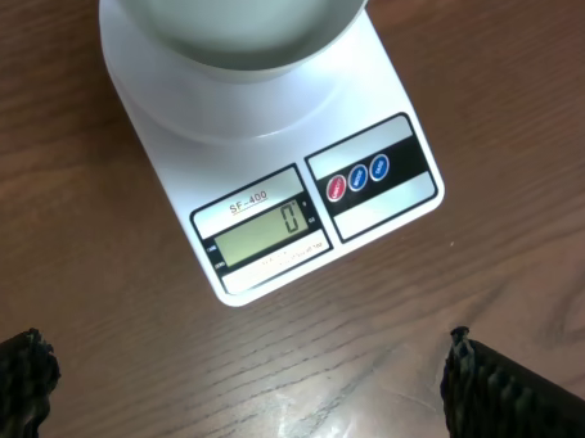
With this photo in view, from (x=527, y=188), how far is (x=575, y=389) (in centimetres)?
13.4

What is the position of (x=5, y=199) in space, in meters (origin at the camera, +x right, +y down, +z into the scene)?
(-0.172, -0.011, 0.233)

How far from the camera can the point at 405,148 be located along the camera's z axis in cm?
25.4

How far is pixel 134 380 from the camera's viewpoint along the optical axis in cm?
24.2

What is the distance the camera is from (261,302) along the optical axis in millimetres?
256

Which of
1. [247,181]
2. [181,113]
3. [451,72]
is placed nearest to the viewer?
[181,113]

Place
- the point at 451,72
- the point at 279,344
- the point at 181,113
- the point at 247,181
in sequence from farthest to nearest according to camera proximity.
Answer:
1. the point at 451,72
2. the point at 279,344
3. the point at 247,181
4. the point at 181,113

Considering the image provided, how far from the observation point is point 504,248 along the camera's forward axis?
0.929 ft

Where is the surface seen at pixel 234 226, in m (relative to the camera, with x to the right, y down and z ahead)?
(-0.033, 0.004, 0.236)

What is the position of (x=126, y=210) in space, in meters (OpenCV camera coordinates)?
(-0.101, -0.005, 0.245)

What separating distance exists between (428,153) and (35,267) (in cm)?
24.5

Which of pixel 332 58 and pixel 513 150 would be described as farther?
pixel 513 150

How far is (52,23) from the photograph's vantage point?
242mm

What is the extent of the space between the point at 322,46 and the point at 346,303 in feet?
0.503

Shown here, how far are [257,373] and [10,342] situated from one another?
0.190m

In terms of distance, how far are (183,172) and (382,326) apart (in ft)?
0.507

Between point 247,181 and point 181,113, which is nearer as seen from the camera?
point 181,113

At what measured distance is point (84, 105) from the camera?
243 millimetres

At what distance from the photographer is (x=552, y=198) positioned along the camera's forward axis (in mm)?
290

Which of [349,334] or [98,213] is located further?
[349,334]

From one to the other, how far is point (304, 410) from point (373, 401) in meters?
0.044

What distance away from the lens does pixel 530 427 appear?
75mm

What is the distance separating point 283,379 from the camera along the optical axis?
257mm
